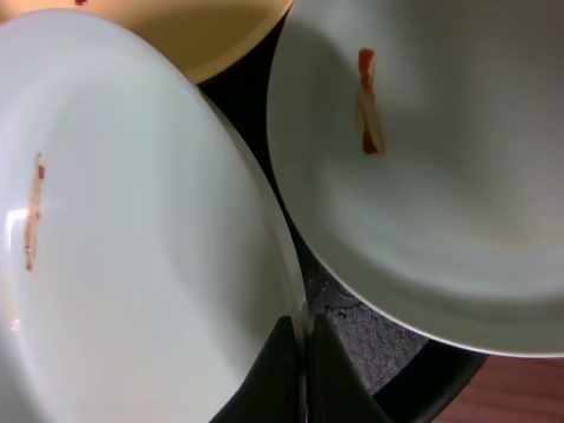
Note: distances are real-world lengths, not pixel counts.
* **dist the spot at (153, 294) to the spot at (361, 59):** 5.1 inches
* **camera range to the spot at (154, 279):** 5.5 inches
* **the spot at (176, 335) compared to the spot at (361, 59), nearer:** the spot at (176, 335)
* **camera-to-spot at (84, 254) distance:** 6.0 inches
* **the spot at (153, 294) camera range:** 5.5 inches
